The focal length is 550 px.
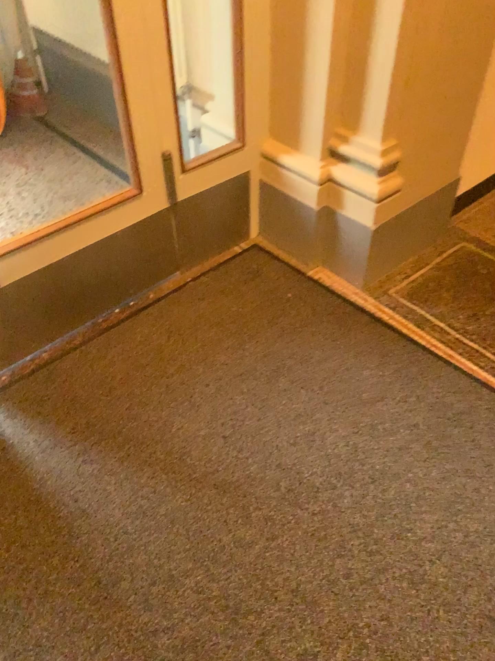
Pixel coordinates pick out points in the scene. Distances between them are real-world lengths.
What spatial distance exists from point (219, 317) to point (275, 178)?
58 centimetres

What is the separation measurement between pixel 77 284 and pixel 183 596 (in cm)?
106

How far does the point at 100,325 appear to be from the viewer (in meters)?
2.00

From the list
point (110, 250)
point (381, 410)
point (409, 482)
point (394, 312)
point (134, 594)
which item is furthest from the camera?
point (394, 312)

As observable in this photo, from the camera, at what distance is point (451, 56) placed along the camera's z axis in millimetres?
1759

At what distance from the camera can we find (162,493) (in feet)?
4.95

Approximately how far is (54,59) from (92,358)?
2286 mm

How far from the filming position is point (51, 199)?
267cm

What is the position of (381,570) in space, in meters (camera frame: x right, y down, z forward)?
(0.33, 0.61, 1.35)

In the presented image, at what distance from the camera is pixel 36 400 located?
5.78 ft

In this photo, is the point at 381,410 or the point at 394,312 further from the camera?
the point at 394,312

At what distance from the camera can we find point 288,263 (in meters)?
2.27

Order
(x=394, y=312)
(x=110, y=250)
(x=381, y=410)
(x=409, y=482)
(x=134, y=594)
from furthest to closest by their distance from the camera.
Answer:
(x=394, y=312)
(x=110, y=250)
(x=381, y=410)
(x=409, y=482)
(x=134, y=594)

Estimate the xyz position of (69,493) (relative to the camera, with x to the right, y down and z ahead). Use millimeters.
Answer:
(-487, 467, 1510)

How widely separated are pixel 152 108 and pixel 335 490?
1.28 meters

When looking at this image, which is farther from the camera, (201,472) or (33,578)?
(201,472)

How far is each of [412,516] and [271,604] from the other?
0.44 metres

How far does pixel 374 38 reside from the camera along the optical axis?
1.63m

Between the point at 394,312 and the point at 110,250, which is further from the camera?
the point at 394,312

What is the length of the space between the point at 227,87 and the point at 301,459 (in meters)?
1.48

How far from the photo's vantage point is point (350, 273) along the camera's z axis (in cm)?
211

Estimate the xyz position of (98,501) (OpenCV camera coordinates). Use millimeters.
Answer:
(-404, 483, 1493)

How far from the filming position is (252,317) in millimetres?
2029
